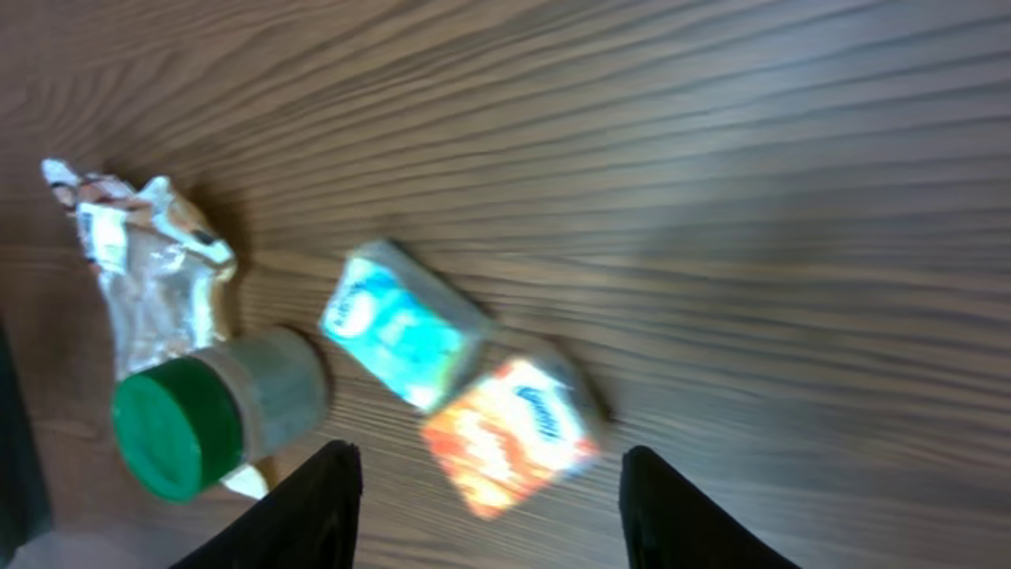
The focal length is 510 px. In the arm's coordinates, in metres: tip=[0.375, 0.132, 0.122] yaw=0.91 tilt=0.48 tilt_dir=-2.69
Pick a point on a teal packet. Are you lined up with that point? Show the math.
Teal packet: pixel (402, 321)
Spot straight below the gripper: (637, 303)
Error right in the image ≈ -0.096 m
Error up in the image ≈ -0.012 m
Image right, in the arm's axes = (cos(yaw), sin(yaw)) = (cos(0.91), sin(0.91)) = (0.614, 0.790)
Image up, in the arm's axes = (-sin(yaw), cos(yaw)) = (-0.790, 0.614)
Move = error right × image right + error up × image up = -0.096 × (0.614, 0.790) + (-0.012) × (-0.790, 0.614) = (-0.049, -0.083) m
Goal = tip + move = (0.375, 0.132) + (-0.049, -0.083) = (0.326, 0.049) m
Length of the move = √((-0.049)² + (-0.083)²) = 0.096 m
Lined up (within 0.02 m)? 0.096 ≥ 0.02, so no
